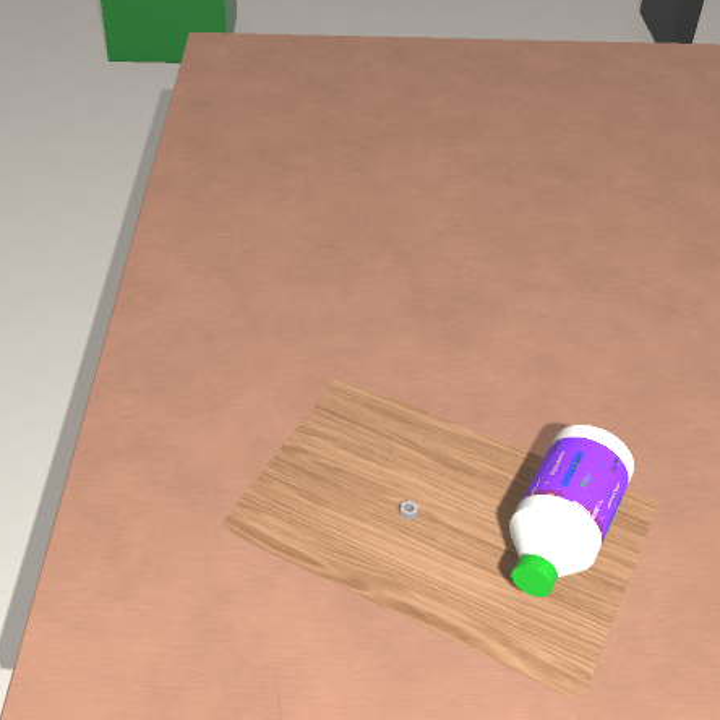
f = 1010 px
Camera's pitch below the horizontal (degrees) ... 42
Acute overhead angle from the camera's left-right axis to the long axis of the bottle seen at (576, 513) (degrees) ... 62
